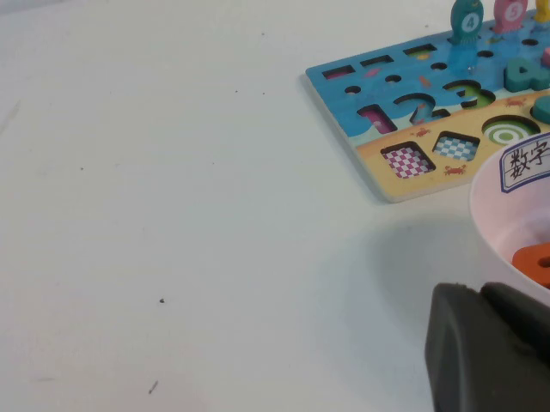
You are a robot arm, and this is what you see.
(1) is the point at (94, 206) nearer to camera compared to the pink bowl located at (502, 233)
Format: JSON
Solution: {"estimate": false}
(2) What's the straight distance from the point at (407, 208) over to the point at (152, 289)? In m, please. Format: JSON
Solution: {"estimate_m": 0.153}
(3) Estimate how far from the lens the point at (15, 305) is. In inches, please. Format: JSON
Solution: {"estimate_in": 11.1}
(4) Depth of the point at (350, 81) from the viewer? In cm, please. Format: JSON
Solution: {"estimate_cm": 39.6}
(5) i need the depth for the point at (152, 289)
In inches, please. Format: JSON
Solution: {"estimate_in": 11.0}
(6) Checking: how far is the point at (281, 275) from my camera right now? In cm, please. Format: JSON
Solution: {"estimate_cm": 27.8}
